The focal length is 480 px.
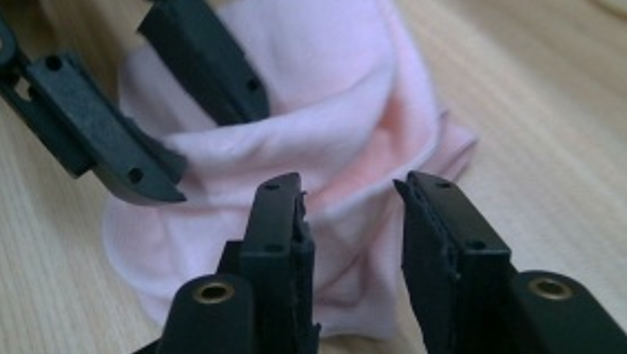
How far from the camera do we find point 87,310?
12.8cm

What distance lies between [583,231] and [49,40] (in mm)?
186

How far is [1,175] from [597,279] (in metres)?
0.175

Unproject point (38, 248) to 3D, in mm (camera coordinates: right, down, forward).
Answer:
(-79, 21, 138)

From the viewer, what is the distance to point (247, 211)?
109mm

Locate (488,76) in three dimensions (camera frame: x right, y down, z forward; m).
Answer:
(0.057, -0.033, 0.156)

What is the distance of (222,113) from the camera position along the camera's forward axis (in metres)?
0.129

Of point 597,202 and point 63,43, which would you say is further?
point 63,43

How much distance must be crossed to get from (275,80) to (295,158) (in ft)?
0.149

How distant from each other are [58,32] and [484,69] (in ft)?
0.496

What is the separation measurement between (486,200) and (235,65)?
0.078m

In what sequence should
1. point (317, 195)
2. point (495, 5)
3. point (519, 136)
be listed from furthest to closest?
point (495, 5) → point (519, 136) → point (317, 195)

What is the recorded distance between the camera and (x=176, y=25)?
0.120m

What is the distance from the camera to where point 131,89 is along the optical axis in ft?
0.493

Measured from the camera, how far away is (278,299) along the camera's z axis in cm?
6.8

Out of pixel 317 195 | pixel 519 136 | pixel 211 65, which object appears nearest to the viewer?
pixel 317 195

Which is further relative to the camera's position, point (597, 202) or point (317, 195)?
point (597, 202)

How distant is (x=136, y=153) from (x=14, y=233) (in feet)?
0.206

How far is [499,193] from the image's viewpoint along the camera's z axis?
0.449 feet

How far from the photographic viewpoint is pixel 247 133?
0.104 m

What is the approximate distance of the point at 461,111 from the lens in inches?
5.91

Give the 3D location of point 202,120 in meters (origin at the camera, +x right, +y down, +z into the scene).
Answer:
(-0.032, -0.016, 0.140)

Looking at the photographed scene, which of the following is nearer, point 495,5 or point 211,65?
point 211,65
